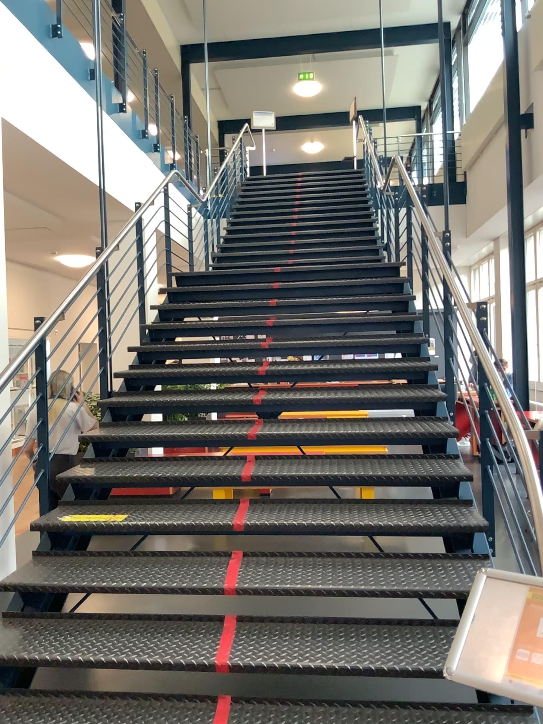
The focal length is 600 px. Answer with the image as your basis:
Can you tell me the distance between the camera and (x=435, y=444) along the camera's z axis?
3.33 m

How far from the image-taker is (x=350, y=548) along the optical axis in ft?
9.14

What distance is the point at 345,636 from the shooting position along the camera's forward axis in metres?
2.38

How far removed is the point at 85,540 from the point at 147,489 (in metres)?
0.43

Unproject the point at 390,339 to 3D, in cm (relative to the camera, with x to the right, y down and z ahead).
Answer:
(88, -11, 441)

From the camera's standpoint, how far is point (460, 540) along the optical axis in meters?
2.74

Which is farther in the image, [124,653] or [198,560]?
[198,560]

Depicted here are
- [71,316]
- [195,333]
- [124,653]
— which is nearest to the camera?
[124,653]

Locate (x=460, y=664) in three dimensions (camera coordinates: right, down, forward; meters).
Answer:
(0.42, 0.68, 1.32)

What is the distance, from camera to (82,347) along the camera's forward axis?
366cm

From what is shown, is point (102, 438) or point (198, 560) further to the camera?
point (102, 438)

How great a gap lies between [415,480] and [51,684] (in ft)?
6.25

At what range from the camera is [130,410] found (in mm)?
3793

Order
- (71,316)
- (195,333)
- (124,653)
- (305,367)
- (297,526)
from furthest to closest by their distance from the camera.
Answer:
(195,333) → (305,367) → (71,316) → (297,526) → (124,653)

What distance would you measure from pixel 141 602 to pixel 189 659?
1.35ft

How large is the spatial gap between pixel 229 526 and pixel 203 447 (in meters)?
0.63

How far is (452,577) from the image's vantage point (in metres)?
2.54

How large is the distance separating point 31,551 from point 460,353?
2.64 m

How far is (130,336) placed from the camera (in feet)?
14.5

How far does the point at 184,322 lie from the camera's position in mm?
4703

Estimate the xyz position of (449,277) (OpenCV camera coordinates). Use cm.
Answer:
(94, -40, 313)

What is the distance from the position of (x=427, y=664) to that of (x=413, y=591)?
379mm

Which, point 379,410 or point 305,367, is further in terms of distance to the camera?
point 305,367
